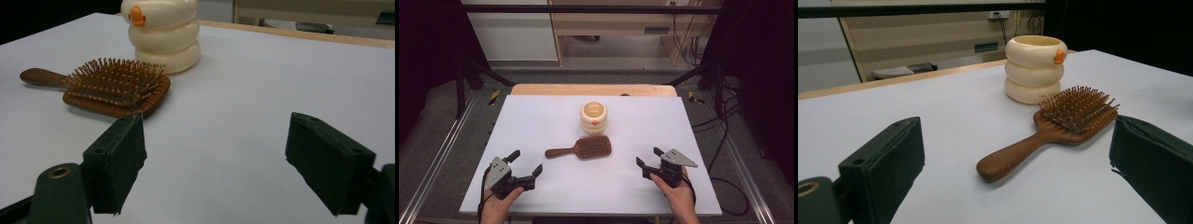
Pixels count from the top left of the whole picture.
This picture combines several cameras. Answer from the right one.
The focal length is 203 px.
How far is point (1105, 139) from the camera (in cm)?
27.3
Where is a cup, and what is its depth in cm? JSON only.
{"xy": [1036, 67], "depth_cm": 31.3}
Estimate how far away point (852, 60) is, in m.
1.181
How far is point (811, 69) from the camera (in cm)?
109.8
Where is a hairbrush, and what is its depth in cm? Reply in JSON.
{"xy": [1051, 128], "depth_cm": 26.2}
